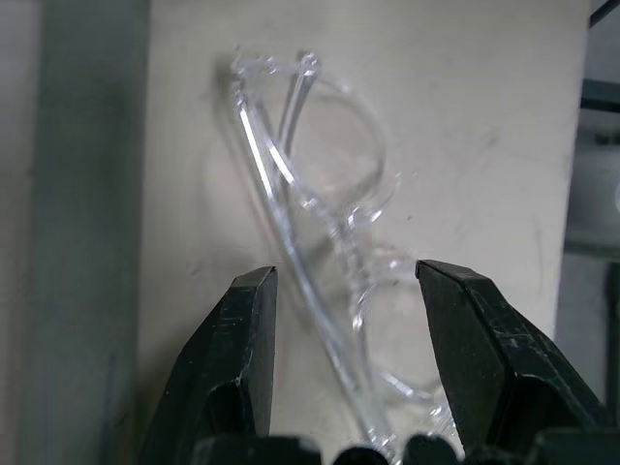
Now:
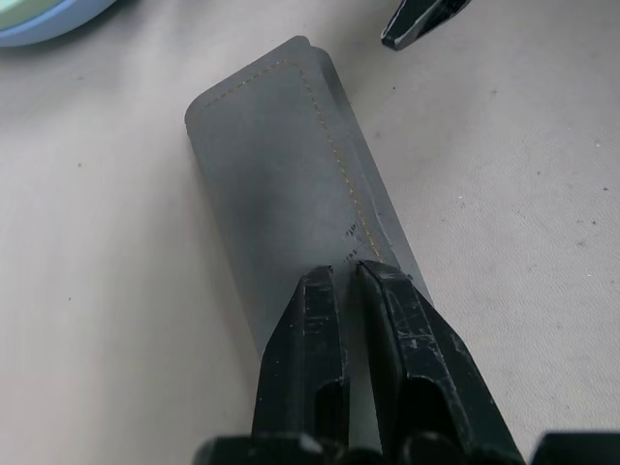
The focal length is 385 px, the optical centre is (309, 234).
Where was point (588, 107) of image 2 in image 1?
[402, 116]
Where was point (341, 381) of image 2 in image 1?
on the gripper
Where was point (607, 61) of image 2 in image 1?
[427, 79]
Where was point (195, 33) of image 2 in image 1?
out of view
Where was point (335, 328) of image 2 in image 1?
on the gripper
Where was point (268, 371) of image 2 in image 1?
on the gripper
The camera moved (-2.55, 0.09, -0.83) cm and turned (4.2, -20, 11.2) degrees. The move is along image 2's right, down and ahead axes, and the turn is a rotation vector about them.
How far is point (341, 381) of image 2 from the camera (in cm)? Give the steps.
Same point in image 1: it moves with the camera, so can't triangulate
Estimated depth ≈ 6.0 cm
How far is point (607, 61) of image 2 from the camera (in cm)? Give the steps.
Same point in image 1: (427, 79)
Lens distortion: too large to triangulate
Estimated depth ≈ 13.1 cm
